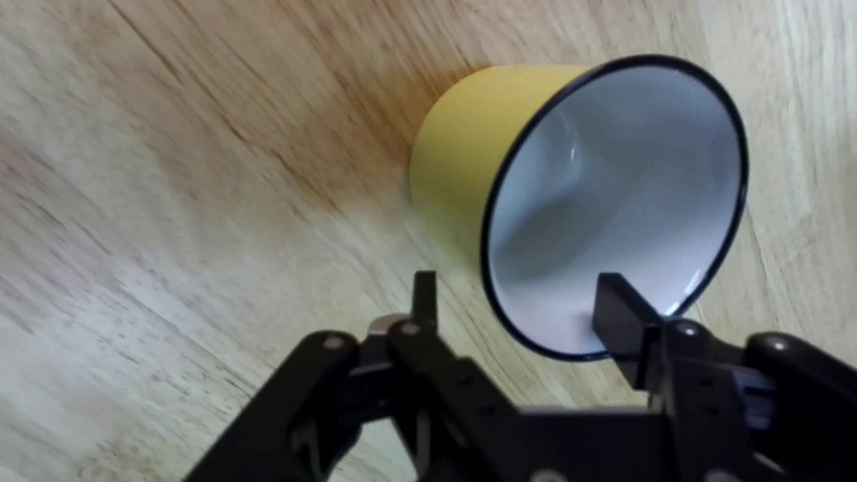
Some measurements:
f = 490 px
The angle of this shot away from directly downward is 30 degrees.
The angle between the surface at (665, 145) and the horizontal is 75 degrees.
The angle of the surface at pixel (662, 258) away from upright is 21 degrees.
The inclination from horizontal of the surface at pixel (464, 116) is 90 degrees.
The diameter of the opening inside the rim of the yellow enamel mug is 9.3 cm.
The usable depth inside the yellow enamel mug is 7.2 cm.
